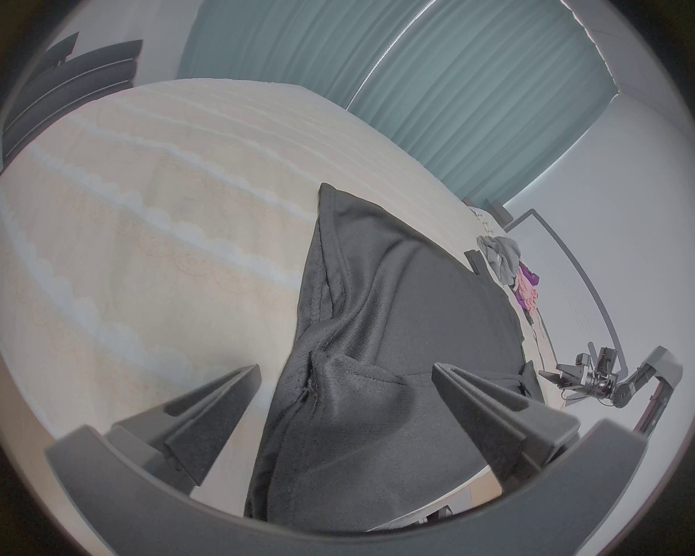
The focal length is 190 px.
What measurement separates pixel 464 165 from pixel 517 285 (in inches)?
49.73

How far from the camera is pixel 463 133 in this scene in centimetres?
112.5

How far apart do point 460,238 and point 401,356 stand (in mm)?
489

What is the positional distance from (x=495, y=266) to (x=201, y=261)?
77.4cm

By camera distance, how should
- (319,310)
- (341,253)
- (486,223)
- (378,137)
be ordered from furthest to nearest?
(486,223) > (378,137) > (341,253) > (319,310)

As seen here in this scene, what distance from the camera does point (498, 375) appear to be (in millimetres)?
213

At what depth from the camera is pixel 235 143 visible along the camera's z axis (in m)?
0.178

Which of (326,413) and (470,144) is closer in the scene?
(326,413)

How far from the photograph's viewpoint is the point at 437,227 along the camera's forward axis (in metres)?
0.404

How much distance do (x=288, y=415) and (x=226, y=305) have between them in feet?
0.231

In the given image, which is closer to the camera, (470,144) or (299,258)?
(299,258)

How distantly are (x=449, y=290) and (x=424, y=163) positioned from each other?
159.9cm

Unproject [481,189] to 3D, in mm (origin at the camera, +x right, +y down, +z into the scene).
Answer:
(1307, -871, 1480)

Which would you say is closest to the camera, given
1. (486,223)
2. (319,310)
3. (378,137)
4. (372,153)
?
(319,310)

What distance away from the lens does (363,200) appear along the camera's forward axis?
0.235 meters

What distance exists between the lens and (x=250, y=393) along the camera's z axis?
3.04 inches

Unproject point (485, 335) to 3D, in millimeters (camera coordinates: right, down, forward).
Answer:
(220, 90, 251)

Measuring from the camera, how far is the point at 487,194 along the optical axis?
4.955 feet

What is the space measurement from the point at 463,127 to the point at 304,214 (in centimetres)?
176.1

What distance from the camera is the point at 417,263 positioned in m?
0.237

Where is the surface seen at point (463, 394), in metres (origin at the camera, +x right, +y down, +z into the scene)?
(0.050, 0.050, 0.064)

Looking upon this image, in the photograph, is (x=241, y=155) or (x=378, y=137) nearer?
(x=241, y=155)

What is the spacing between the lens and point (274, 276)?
0.126m
